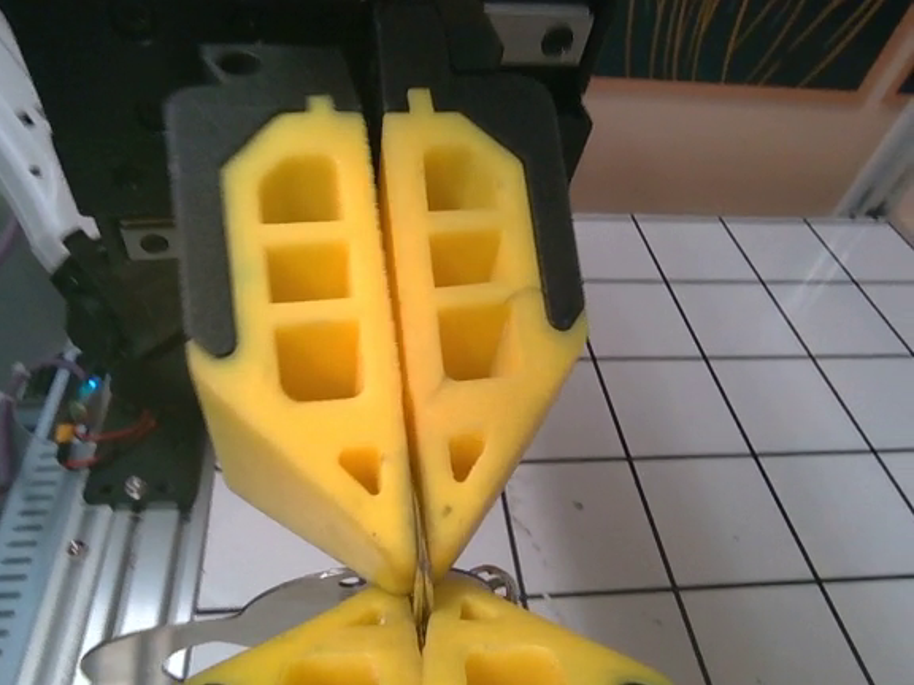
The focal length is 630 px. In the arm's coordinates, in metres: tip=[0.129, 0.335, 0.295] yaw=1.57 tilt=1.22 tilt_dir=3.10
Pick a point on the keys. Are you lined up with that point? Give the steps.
Keys: pixel (424, 565)
Where the gripper would land if lowered straight down: (419, 618)
Error right in the image: about -0.002 m
Error up in the image: about -0.002 m
Image right, in the arm's axes = (cos(yaw), sin(yaw)) = (cos(1.57), sin(1.57)) = (0.001, 1.000)
Image up, in the arm's axes = (-sin(yaw), cos(yaw)) = (-1.000, 0.001)
Move = error right * image right + error up * image up = -0.002 * (0.001, 1.000) + (-0.002) * (-1.000, 0.001) = (0.002, -0.002) m
New position = tip + move = (0.129, 0.335) + (0.002, -0.002) = (0.131, 0.333) m
Distance to move = sqrt(0.002^2 + (-0.002)^2) = 0.003 m
Lined up (within 0.02 m)? 0.003 < 0.02, so yes
